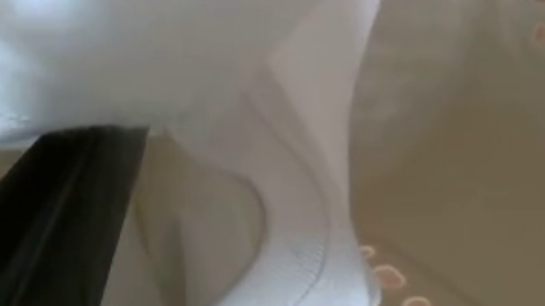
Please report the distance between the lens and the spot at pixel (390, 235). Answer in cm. Roughly 35.8 cm.
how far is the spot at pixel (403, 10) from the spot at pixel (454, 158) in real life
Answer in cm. approx 11.3 cm
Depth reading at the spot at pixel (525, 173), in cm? Looks like 34.3 cm.
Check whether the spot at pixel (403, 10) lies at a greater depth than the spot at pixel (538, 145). yes
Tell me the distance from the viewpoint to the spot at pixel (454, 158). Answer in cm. That's 37.2 cm.
